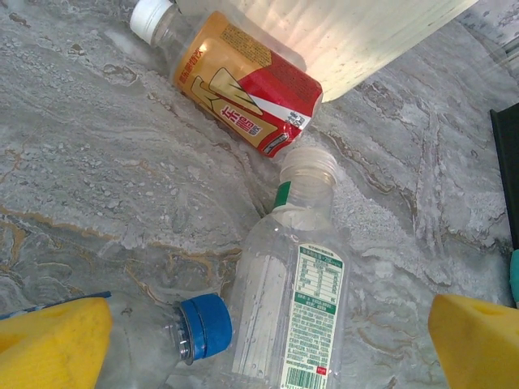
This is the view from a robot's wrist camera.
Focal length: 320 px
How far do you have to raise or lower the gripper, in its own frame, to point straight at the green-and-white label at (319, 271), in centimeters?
Down: 4.2 cm
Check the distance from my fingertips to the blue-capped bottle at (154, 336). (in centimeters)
Roughly 7.7 cm
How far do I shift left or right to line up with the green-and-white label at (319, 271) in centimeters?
Right: 2.9 cm
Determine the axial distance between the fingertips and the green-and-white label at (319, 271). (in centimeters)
Roughly 7.1 cm
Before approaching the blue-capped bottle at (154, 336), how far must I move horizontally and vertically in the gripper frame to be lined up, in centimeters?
Left: 5.1 cm, down: 4.8 cm
